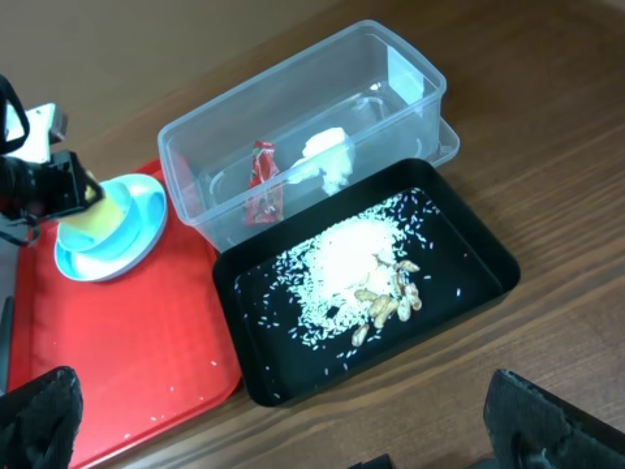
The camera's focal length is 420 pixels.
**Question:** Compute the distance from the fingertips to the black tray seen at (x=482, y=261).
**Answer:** 37.4 cm

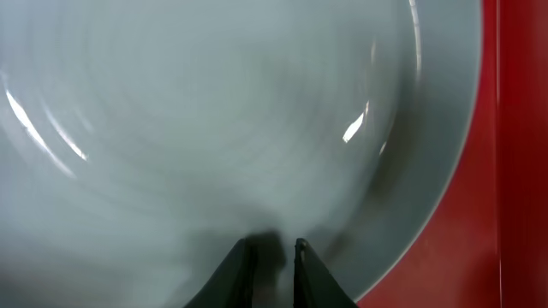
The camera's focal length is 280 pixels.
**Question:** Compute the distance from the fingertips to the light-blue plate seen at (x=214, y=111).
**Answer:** 5.2 cm

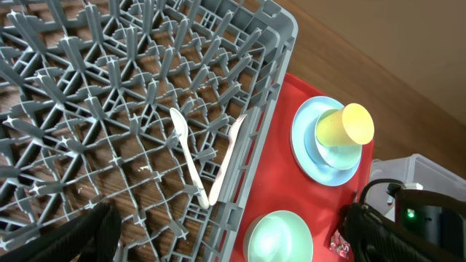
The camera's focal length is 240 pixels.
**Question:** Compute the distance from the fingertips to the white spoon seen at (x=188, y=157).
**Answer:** 26.5 cm

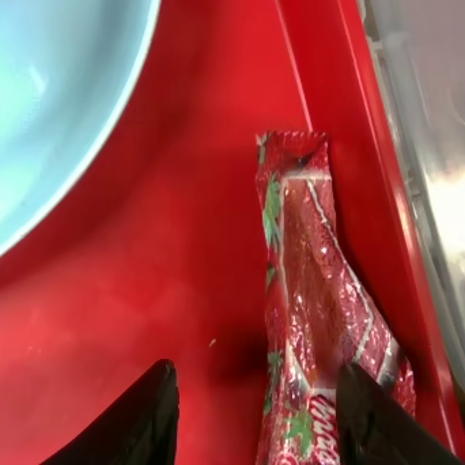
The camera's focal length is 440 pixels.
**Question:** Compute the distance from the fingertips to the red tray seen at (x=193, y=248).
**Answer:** 4.1 cm

